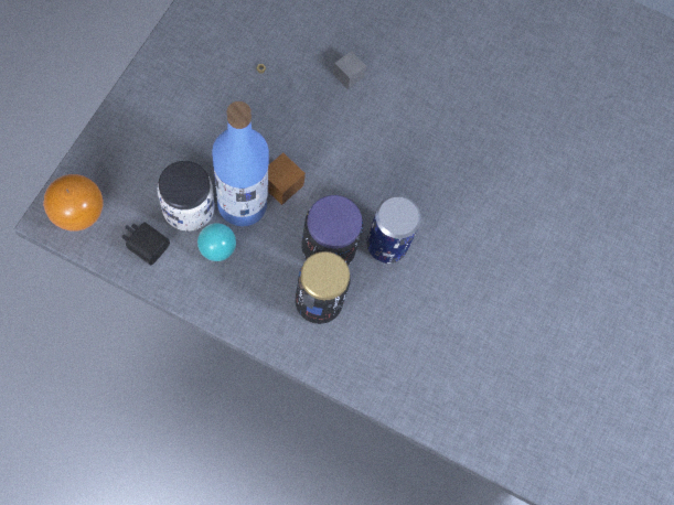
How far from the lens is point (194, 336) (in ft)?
6.969

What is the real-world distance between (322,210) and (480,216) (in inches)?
11.37

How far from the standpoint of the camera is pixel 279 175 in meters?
1.380

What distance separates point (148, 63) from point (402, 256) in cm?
51.9

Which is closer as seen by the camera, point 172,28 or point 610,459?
point 610,459

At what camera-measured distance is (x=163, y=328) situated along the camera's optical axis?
2.125 m

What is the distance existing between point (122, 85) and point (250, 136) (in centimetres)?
38.2

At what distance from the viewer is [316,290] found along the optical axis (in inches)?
48.52

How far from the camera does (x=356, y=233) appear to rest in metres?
1.286

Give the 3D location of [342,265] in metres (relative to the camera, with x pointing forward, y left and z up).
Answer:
(1.247, -0.008, -0.018)

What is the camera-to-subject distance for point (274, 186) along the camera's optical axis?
1381 millimetres

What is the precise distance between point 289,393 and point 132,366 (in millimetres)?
365

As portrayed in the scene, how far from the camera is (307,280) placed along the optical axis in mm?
1236

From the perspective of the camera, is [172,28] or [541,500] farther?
[172,28]

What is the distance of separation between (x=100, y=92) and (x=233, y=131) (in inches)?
50.10

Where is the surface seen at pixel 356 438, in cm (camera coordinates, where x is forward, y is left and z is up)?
(207.8, -4.6, -42.8)

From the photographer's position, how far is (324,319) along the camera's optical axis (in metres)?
1.330

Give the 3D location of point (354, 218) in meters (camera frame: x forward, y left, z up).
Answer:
(1.293, -0.025, 0.048)

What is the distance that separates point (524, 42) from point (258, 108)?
474 millimetres

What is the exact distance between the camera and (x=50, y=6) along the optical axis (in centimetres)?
237.7
